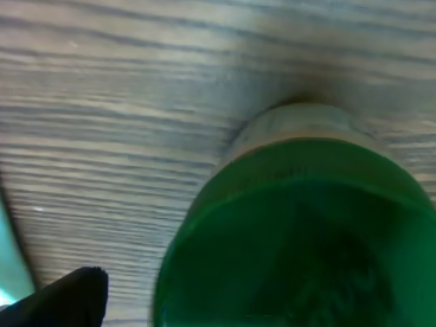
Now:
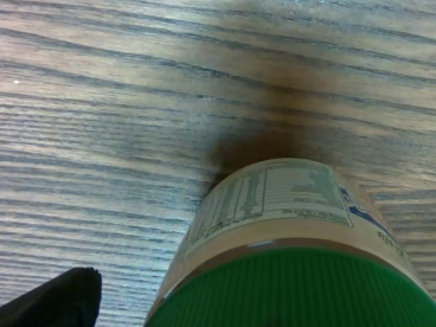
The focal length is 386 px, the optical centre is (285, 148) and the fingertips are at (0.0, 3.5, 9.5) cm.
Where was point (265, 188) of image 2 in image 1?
[283, 119]
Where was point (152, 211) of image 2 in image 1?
[187, 157]
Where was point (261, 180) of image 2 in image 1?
[280, 116]
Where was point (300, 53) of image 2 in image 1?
[313, 13]
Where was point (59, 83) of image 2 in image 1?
[109, 45]
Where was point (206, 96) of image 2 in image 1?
[233, 53]
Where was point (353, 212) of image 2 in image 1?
[357, 131]
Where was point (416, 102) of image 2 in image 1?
[417, 53]
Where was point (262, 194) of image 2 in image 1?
[280, 120]
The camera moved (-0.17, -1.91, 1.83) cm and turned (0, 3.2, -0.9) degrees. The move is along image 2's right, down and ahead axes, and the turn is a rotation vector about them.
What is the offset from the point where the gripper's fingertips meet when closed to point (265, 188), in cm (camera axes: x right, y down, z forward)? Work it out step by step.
Same point in image 1: (283, 119)
Lens distortion: small
Without the rotation = (283, 119) rotated by (0, -3.2, 0.9) degrees = (262, 119)
Parallax in y = 119 - 188 = -69 px
Pixels from centre = 119 - 148 = -29 px
Depth = (focal length · move down - pixels from centre · move ahead) / parallax = (386 · (-1.91) - (-29) · 1.83) / (-69) = (-737.26 - (-53.07)) / (-69) = -684.19 / (-69) = 9.9 cm
Right of the camera = (x - centre x) · depth / focal length = (265 - 285) · 9.9 / 386 = -0.5 cm
Down from the camera = (y - centre y) · depth / focal length = (188 - 148) · 9.9 / 386 = 1.0 cm
Offset = (right, down, depth) - fingertips = (-0.5, 1.0, 9.9) - (0.0, 3.5, 9.5) = (-0.5, -2.5, 0.4) cm
Between the fingers? no
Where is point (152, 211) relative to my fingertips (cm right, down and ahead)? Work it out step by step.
Same point in image 1: (187, 157)
Lens distortion: small
Without the rotation = (187, 157) rotated by (0, -3.2, 0.9) degrees = (164, 155)
Parallax in y = 155 - 211 = -56 px
Pixels from centre = 155 - 148 = 7 px
Depth = (focal length · move down - pixels from centre · move ahead) / parallax = (386 · (-1.91) - 7 · 1.83) / (-56) = (-737.26 - 12.81) / (-56) = -750.07 / (-56) = 13.4 cm
Right of the camera = (x - centre x) · depth / focal length = (152 - 285) · 13.4 / 386 = -4.6 cm
Down from the camera = (y - centre y) · depth / focal length = (211 - 148) · 13.4 / 386 = 2.2 cm
Offset = (right, down, depth) - fingertips = (-4.6, 2.2, 13.4) - (0.0, 3.5, 9.5) = (-4.6, -1.3, 3.9) cm
Between the fingers? no
